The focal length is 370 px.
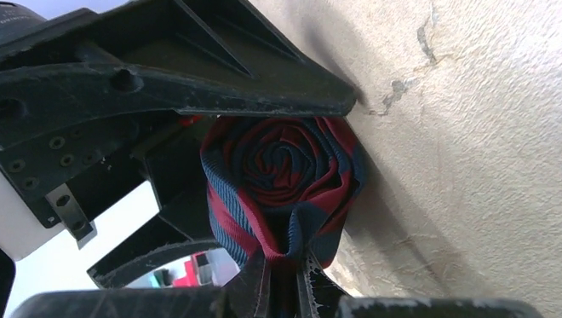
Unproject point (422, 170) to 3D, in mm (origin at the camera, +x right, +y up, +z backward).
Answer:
(48, -4, -123)

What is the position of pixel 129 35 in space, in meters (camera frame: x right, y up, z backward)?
(-0.055, 0.045, -0.135)

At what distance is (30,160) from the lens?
0.136 m

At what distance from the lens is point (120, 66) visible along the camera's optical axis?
116 millimetres

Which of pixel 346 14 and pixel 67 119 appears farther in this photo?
pixel 346 14

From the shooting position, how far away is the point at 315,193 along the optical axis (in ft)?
0.466

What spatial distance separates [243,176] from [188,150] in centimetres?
6.3

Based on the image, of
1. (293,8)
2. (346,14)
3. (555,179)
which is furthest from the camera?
(293,8)

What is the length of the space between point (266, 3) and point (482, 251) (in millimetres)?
165

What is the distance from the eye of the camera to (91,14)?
126 millimetres

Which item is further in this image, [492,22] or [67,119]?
[67,119]

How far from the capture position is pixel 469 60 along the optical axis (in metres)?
0.095

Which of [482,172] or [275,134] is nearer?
[482,172]

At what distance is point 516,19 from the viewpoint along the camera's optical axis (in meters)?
0.081

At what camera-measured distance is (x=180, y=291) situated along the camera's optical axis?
0.034m

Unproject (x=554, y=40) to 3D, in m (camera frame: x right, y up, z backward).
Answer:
(0.057, 0.025, -0.074)

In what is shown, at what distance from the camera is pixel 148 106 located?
12.5 cm

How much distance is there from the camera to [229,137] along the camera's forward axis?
0.152 m

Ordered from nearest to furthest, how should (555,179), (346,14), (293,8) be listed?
1. (555,179)
2. (346,14)
3. (293,8)

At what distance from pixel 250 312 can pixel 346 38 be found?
4.24 inches

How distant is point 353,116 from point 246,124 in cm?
4.5

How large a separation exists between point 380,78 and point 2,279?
0.174 m

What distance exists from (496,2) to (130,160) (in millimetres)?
170
